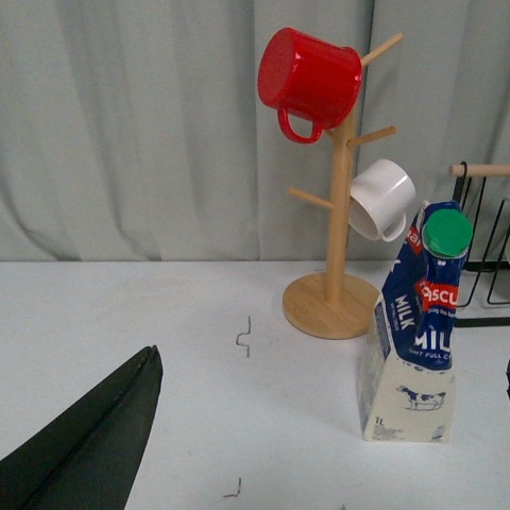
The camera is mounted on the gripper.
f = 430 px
- Physically speaking, which is wider, the green cap at x=447, y=231 or the cup at x=384, y=190? Answer in JSON.
- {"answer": "cup"}
- With the green cap at x=447, y=231 as the goal, is the required motion of the wooden mug tree at x=328, y=305 to the left or to the right in the image? Answer in JSON.
- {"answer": "right"}
- hey, quick one: which side does the cup at x=384, y=190 need to scoot toward to be centred horizontally in the picture? Answer in JSON.
- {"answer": "left"}
- With the green cap at x=447, y=231 as the destination, does the cup at x=384, y=190 travel closer to the camera or farther from the camera? Answer in JSON.
- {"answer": "closer"}
- In the frame, which way do you look from the cup at x=384, y=190 to find the wooden mug tree at x=328, y=305: down or up? Answer in JSON.
- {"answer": "down"}
- If the green cap at x=447, y=231 were pushed to the wooden mug tree at x=328, y=305, would it move closer to the viewer or farther from the viewer? Answer in JSON.
- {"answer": "farther"}
